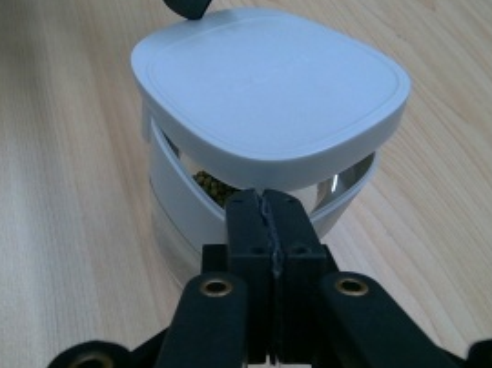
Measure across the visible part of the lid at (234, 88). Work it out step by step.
True span ~ 8.8 cm
Edge pixels: (136, 49), (378, 145)
Span in pixels = sqrt((378 - 136)**2 + (145 - 49)**2) = 260 px
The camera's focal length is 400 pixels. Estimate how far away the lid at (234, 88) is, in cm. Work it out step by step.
Distance = focal length * true span / span in pixels = 400 * 8.8 / 260 = 13.5 cm
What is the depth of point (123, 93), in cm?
27.7
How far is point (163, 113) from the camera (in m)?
0.125
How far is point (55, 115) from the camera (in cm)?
25.9
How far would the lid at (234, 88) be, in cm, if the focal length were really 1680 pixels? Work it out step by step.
Distance = focal length * true span / span in pixels = 1680 * 8.8 / 260 = 56.9 cm
